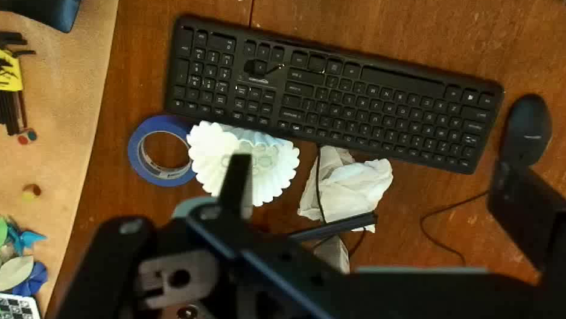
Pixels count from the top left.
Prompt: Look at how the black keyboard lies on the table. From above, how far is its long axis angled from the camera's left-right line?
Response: 12°.

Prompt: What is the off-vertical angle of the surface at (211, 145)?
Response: 70°.

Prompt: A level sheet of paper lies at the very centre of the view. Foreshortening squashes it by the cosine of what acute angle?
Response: 30°.

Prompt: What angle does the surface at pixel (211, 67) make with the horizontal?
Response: 3°.

